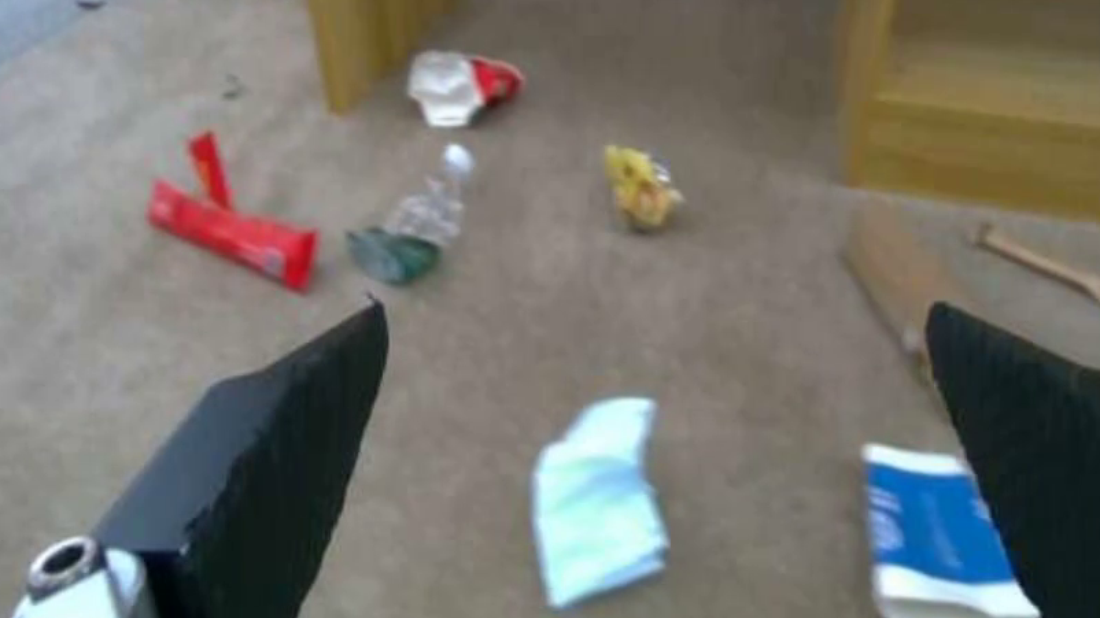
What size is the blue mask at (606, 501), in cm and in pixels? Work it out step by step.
Physical size ~ 9.2 cm
Edge pixels: (532, 509), (656, 496)
Size in the image = sqrt((656 - 532)**2 + (509 - 496)**2) = 125 px
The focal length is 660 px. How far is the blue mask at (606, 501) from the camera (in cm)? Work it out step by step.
Depth = focal length * physical size / size in the image = 660 * 9.2 / 125 = 48.6 cm
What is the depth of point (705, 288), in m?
0.68
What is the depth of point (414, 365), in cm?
61.3
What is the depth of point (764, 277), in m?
0.69
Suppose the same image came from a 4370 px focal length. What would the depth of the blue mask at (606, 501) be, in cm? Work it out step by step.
Depth = focal length * physical size / size in the image = 4370 * 9.2 / 125 = 321.6 cm
